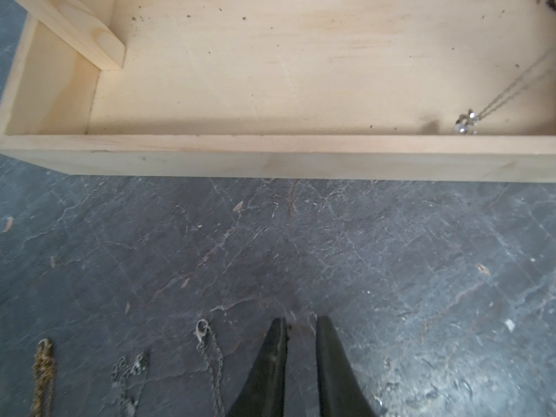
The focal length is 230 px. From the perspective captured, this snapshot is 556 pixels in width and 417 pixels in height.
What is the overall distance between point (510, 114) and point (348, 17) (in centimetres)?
10.8

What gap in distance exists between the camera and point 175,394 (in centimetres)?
12.2

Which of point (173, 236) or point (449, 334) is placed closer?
point (449, 334)

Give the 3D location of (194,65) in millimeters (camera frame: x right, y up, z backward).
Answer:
(-53, 86, -151)

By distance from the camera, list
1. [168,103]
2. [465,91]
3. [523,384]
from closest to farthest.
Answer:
[523,384], [465,91], [168,103]

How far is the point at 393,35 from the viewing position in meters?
0.134

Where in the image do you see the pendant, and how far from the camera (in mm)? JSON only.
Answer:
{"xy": [466, 122], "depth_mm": 120}

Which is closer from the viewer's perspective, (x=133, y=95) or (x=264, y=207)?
(x=264, y=207)

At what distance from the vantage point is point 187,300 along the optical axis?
0.424 feet

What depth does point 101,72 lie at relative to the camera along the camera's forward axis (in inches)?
6.31

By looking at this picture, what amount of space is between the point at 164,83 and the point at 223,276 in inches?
4.71

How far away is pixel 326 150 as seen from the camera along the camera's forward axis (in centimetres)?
9.4

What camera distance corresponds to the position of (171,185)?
0.142 meters

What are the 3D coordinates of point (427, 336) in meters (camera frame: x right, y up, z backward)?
(0.073, -0.058, -0.108)

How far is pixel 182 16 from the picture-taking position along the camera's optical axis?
15.9cm

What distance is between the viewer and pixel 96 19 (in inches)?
5.45

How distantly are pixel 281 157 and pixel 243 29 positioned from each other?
10.4cm

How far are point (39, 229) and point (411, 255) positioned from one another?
213 millimetres
